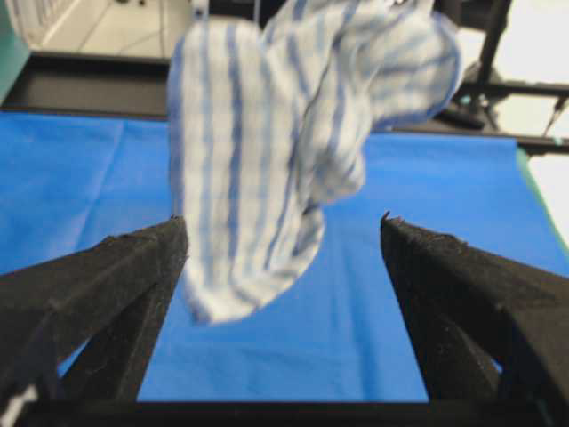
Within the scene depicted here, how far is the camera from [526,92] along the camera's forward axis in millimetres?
903

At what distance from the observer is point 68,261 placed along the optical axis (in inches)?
4.67

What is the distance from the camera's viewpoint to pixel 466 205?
0.645 meters

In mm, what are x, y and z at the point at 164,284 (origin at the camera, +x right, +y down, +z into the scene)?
(-28, 19, 147)

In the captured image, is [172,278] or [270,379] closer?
[172,278]

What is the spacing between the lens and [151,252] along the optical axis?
0.439 ft

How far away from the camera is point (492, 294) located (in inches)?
3.89

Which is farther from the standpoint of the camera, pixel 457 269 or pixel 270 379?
pixel 270 379

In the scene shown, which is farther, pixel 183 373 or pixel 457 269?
pixel 183 373

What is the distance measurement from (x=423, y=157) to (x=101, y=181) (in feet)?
1.274

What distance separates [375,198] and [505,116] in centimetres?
34.3

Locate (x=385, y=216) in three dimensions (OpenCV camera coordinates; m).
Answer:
(0.110, 0.006, 0.563)

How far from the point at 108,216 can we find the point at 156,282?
18.49 inches

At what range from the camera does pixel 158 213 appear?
597mm

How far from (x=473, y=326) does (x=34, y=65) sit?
34.72 inches

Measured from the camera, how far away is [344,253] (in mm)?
574

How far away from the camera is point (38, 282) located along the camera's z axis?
0.342 ft
